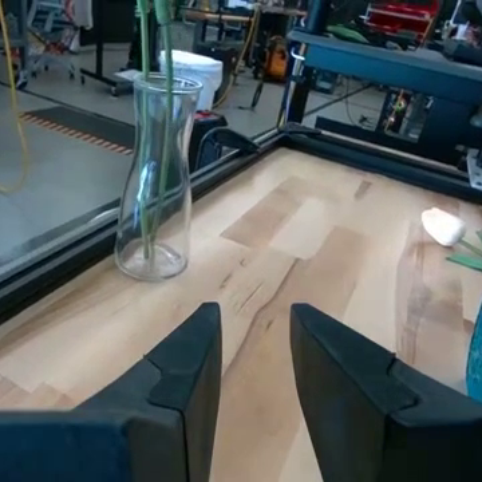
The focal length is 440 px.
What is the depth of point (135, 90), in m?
0.271
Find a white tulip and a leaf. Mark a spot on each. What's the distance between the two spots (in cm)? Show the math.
White tulip: at (445, 226), depth ≈ 45.9 cm
Leaf: at (474, 263), depth ≈ 43.8 cm
Offset in the image plane ≈ 4.2 cm
Depth offset = 45.9 - 43.8 = 2.1 cm
Straight-line distance = sqrt(offset in the image plane^2 + depth offset^2) = sqrt(4.2^2 + 2.1^2) = 4.7 cm
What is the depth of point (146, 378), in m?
0.067
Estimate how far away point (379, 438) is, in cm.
6.1
